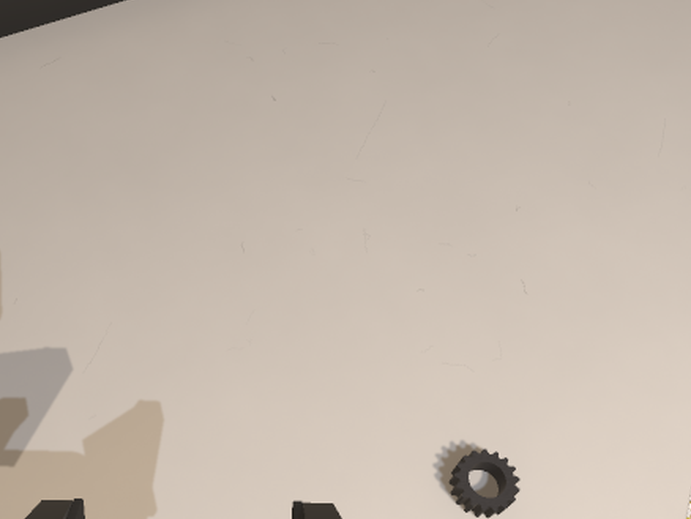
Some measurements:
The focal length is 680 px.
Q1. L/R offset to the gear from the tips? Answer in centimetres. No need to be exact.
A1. 12 centimeters right.

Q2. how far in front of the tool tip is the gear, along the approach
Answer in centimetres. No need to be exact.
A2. 13 centimeters.

